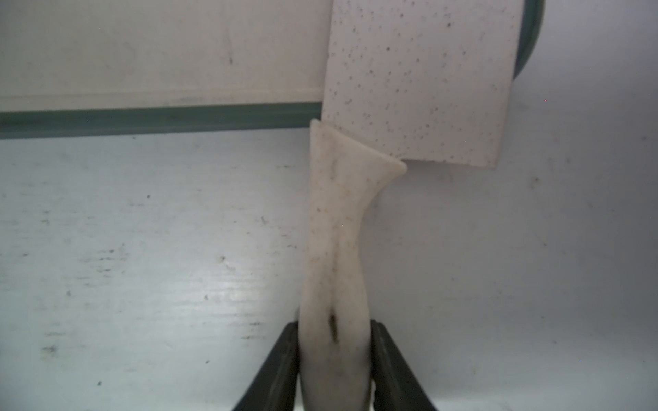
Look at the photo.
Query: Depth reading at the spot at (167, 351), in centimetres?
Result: around 9.6 cm
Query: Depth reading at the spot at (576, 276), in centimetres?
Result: around 10.2 cm
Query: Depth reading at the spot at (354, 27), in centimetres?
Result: around 8.0 cm
